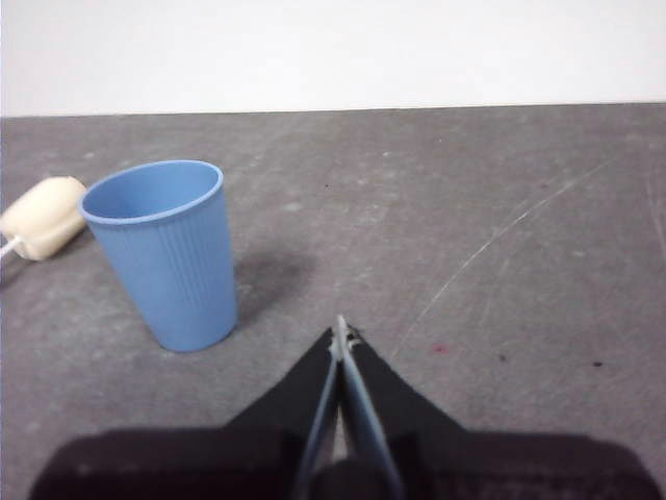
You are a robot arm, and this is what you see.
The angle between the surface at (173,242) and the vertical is 6 deg.
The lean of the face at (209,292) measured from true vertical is 8 deg.
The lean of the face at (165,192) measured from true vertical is 13 deg.
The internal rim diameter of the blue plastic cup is 0.078m.
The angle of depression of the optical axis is 33 deg.
